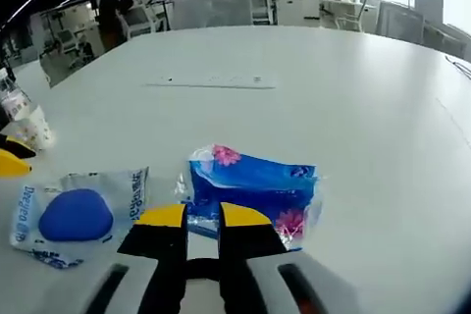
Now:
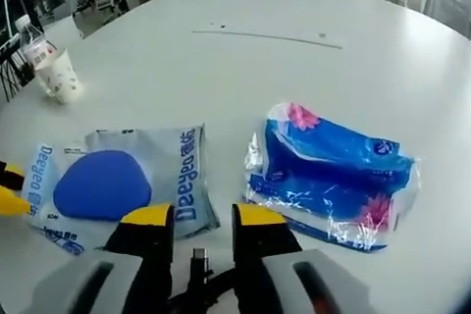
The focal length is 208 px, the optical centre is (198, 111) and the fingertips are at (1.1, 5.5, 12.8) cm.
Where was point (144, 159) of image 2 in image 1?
[106, 194]
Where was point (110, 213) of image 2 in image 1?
[84, 236]
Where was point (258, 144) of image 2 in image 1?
[184, 179]
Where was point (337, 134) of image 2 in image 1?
[256, 166]
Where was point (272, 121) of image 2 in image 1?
[194, 161]
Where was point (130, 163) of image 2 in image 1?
[96, 197]
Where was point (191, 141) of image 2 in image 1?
[139, 180]
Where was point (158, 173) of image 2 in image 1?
[116, 204]
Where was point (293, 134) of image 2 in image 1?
[217, 170]
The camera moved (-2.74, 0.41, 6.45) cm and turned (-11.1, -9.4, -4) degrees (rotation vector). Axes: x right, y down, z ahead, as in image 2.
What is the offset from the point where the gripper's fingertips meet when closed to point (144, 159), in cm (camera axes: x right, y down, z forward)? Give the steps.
Match in image 1: (106, 194)
Lens distortion: too large to triangulate
Depth ≈ 18.9 cm
Right of the camera ≈ -5.1 cm
Down from the camera ≈ 4.6 cm
From the fingertips = (right, down, depth) − fingertips = (-5.1, 4.6, 18.9) − (1.1, 5.5, 12.8) = (-6.2, -0.9, 6.1) cm
Would closing now pinch that exact spot? no
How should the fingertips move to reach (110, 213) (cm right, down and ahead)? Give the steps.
Match in image 1: (84, 236)
Lens distortion: too large to triangulate
Depth ≈ 14.6 cm
Right of the camera ≈ -7.3 cm
Down from the camera ≈ 8.5 cm
From the fingertips = (right, down, depth) − fingertips = (-7.3, 8.5, 14.6) − (1.1, 5.5, 12.8) = (-8.4, 3.0, 1.8) cm
Would closing now pinch that exact spot? no
